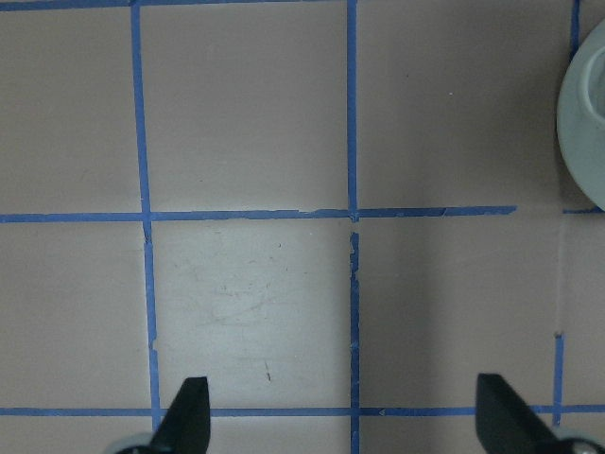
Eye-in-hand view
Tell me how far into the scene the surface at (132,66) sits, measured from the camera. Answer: 48.6 cm
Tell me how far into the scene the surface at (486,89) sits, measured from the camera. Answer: 48.1 cm
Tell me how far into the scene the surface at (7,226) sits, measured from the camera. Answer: 50.7 cm
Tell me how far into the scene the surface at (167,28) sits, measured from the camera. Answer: 48.1 cm
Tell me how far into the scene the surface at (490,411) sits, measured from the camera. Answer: 13.4 cm
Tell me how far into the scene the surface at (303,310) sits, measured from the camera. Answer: 51.1 cm
